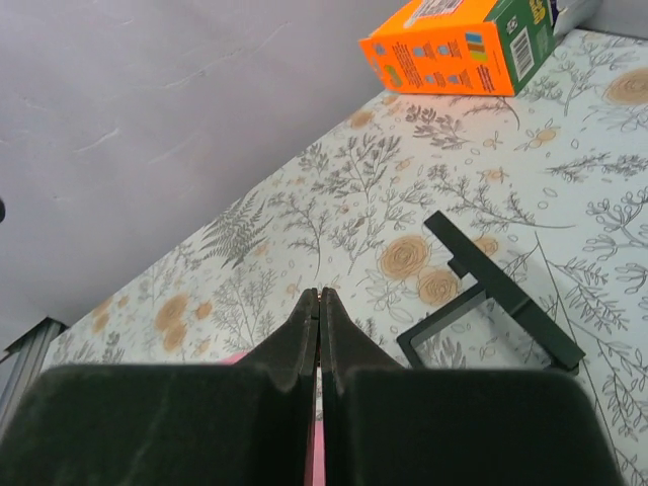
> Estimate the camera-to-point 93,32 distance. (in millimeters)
roughly 403 millimeters
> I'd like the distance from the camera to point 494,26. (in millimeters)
roughly 298 millimeters
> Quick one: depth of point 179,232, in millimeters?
roughly 558 millimeters
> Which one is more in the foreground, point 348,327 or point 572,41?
point 348,327
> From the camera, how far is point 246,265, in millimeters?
roughly 400 millimeters
